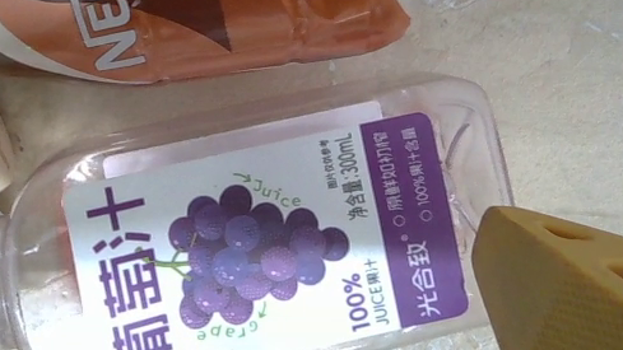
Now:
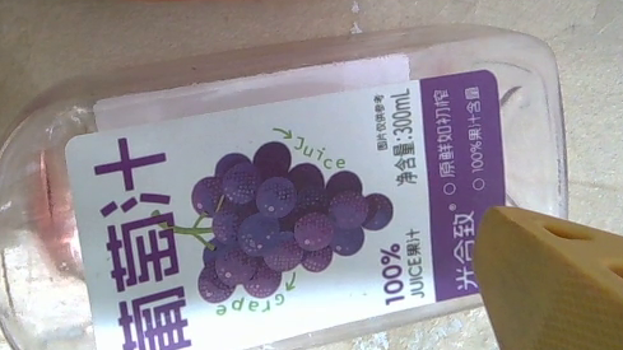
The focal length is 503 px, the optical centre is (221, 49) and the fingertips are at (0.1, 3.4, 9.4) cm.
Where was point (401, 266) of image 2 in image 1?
[363, 295]
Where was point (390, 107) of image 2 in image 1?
[335, 150]
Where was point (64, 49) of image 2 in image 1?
[80, 127]
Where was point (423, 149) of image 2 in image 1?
[370, 186]
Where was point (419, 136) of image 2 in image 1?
[365, 174]
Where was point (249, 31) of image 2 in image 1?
[236, 96]
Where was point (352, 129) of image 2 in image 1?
[303, 171]
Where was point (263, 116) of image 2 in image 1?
[224, 163]
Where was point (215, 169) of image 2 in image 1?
[187, 211]
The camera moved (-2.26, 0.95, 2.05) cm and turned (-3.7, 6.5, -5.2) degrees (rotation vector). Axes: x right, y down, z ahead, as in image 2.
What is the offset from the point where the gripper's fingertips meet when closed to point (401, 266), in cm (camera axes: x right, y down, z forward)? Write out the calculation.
Match in image 1: (363, 295)
Lens distortion: small
With the camera's turn undone = (363, 295) rotated by (3.7, -6.5, 5.2) degrees = (280, 260)
Shift in x = 280 - 401 = -121 px
Pixels from centre = 280 - 221 = 59 px
Depth = (focal length * move right - pixels from centre * move ahead) / shift = (503 * (-2.26) - 59 * 2.05) / (-121) = (-1136.78 - 120.95) / (-121) = -1257.73 / (-121) = 10.4 cm
Right of the camera = (x - centre x) * depth / focal length = (401 - 221) * 10.4 / 503 = 3.7 cm
Down from the camera = (y - centre y) * depth / focal length = (266 - 49) * 10.4 / 503 = 4.5 cm
Offset = (right, down, depth) - fingertips = (3.7, 4.5, 10.4) - (0.1, 3.4, 9.4) = (3.6, 1.1, 1.0) cm
If I closed now, would that point be between the fingertips? maybe
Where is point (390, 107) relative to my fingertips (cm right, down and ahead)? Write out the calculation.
Match in image 1: (335, 150)
Lens distortion: small
With the camera's turn undone = (335, 150) rotated by (3.7, -6.5, 5.2) degrees = (268, 122)
Shift in x = 268 - 390 = -122 px
Pixels from centre = 268 - 221 = 47 px
Depth = (focal length * move right - pixels from centre * move ahead) / shift = (503 * (-2.26) - 47 * 2.05) / (-122) = (-1136.78 - 96.35) / (-122) = -1233.13 / (-122) = 10.1 cm
Right of the camera = (x - centre x) * depth / focal length = (390 - 221) * 10.1 / 503 = 3.4 cm
Down from the camera = (y - centre y) * depth / focal length = (107 - 49) * 10.1 / 503 = 1.2 cm
Offset = (right, down, depth) - fingertips = (3.4, 1.2, 10.1) - (0.1, 3.4, 9.4) = (3.3, -2.2, 0.7) cm
If I closed now, would that point be between the fingertips? no
